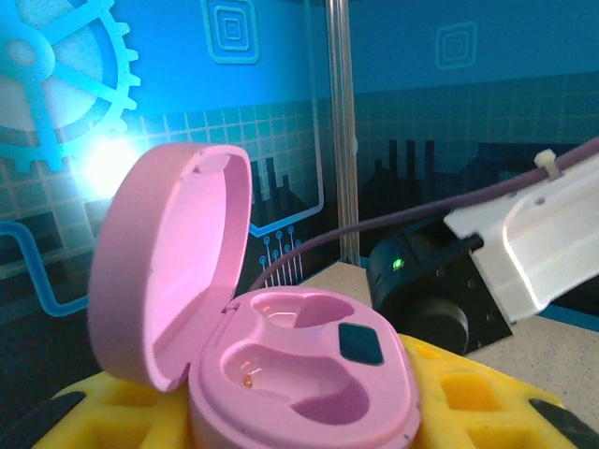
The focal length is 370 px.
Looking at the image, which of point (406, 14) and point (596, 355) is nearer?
point (596, 355)

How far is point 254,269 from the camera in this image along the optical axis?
2.523 ft

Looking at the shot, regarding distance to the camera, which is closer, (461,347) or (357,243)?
(461,347)

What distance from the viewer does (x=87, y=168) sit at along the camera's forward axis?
51.4 cm

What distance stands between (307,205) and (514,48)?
49.6cm

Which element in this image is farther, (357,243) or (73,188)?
(357,243)

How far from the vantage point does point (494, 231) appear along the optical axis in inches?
7.13

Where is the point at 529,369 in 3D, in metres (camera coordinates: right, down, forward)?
(0.336, 0.214, 0.527)

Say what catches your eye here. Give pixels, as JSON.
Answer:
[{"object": "open pink case", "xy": [309, 374]}]

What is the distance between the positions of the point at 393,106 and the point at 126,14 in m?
0.532

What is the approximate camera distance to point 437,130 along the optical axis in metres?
0.745

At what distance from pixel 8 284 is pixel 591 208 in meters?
0.599

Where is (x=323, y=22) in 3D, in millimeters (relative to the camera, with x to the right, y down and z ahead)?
(53, -446, 803)

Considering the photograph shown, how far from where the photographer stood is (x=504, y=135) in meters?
0.664

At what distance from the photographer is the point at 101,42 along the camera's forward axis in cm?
50.3

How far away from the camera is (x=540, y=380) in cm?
50.7

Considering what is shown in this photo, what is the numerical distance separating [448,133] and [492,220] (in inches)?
23.82

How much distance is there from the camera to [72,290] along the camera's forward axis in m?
0.520
